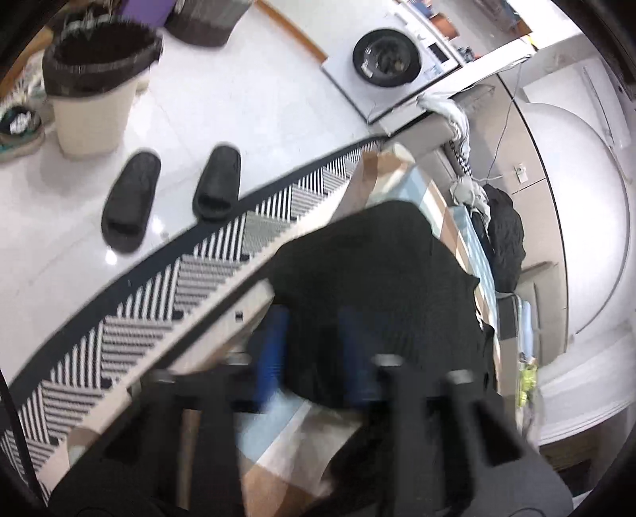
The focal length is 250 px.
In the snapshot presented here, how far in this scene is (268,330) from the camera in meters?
0.096

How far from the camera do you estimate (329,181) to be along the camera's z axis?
1.135m

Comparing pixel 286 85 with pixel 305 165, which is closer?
pixel 305 165

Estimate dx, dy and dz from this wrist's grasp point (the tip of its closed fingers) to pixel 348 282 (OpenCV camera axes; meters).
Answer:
(0.025, -0.012, 0.030)

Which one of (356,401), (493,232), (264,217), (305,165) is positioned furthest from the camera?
(493,232)

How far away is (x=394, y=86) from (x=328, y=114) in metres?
0.601

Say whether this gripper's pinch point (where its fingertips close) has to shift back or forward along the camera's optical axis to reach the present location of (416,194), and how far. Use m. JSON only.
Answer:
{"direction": "forward", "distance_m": 0.206}

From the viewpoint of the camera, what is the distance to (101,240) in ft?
1.407

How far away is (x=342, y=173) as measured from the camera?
1247mm

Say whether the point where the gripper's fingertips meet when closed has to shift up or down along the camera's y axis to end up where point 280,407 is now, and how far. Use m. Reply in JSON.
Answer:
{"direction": "down", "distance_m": 0.041}

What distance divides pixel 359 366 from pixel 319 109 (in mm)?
1596

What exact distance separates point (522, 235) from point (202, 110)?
7.968ft

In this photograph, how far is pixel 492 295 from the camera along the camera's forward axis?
126.0cm

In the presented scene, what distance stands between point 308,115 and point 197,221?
3.210 ft

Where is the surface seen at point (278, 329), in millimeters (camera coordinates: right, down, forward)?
(-15, 35, 101)

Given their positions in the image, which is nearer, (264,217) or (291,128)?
(264,217)

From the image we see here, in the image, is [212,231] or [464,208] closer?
[212,231]

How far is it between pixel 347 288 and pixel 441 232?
0.281m

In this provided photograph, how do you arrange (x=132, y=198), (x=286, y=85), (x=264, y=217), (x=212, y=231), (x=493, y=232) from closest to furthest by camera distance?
(x=132, y=198) < (x=212, y=231) < (x=264, y=217) < (x=286, y=85) < (x=493, y=232)

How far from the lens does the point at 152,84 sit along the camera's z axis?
2.073 feet

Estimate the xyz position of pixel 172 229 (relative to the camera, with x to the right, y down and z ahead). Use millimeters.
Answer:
(-370, -49, 578)

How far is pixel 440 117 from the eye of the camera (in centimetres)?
129.0

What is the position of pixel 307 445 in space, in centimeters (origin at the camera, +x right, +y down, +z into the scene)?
(-0.2, 10.2, 9.6)

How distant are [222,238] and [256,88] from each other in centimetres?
88.0

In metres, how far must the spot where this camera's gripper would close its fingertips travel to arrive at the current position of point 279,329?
0.032

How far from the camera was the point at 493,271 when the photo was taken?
150.6cm

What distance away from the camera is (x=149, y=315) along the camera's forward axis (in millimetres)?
454
